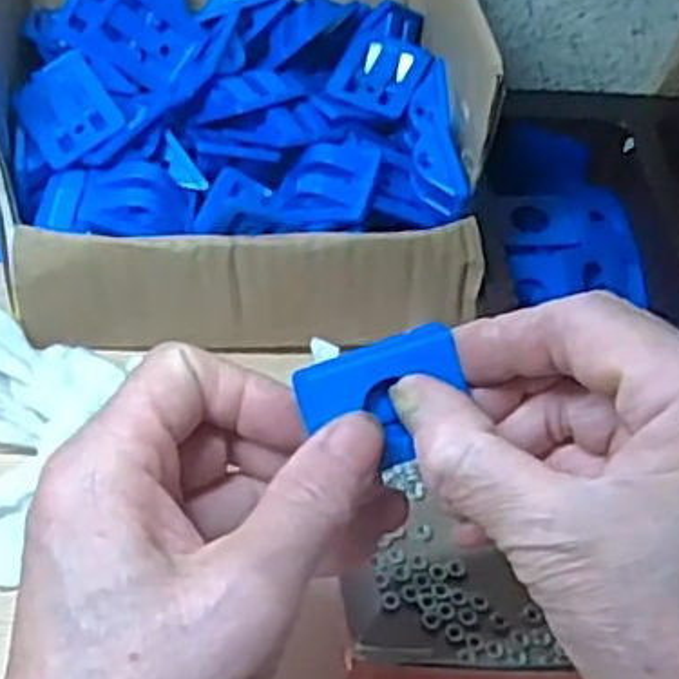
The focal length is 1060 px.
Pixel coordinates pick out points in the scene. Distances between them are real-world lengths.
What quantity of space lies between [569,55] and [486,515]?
1.153 ft

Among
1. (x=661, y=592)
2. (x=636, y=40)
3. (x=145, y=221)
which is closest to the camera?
(x=661, y=592)

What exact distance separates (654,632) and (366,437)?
8.9 cm

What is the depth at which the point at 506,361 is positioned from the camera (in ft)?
0.921

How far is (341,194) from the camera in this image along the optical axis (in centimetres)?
42.3

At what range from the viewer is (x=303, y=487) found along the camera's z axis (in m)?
0.267

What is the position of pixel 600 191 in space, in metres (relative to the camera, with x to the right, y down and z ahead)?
(0.127, -0.072, 0.519)

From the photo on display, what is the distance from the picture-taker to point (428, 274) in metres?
0.432

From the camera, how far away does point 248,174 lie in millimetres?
441

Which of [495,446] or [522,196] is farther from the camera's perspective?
[522,196]

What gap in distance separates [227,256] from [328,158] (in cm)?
5.9

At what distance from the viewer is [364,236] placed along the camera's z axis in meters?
0.421

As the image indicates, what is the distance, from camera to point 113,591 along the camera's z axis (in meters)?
0.236

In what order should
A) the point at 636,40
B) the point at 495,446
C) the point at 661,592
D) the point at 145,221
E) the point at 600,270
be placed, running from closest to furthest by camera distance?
the point at 661,592 < the point at 495,446 < the point at 145,221 < the point at 600,270 < the point at 636,40

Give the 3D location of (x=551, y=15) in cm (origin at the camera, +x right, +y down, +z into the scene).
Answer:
(10.4, -15.9, 52.5)

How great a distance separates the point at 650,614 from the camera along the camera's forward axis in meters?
0.232

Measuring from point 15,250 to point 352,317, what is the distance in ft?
0.459

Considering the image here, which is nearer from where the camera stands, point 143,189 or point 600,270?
point 143,189

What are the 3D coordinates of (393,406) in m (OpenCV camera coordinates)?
(0.015, 0.018, 0.286)

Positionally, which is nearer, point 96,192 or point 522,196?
point 96,192

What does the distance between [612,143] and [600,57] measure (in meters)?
0.048

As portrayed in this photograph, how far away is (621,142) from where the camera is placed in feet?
1.734

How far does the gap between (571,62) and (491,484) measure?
348mm
